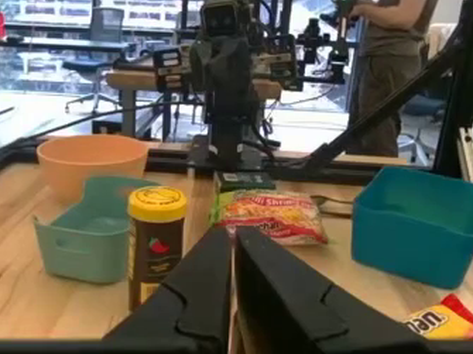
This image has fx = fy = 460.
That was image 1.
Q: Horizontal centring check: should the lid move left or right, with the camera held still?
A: Right.
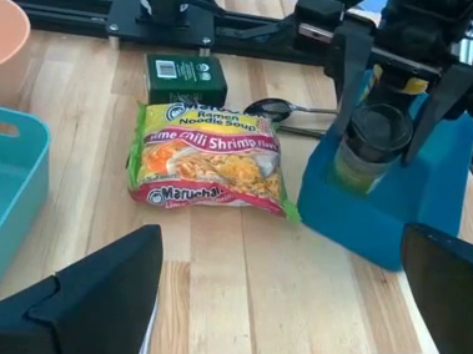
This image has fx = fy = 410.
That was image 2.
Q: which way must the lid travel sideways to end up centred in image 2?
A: Left.
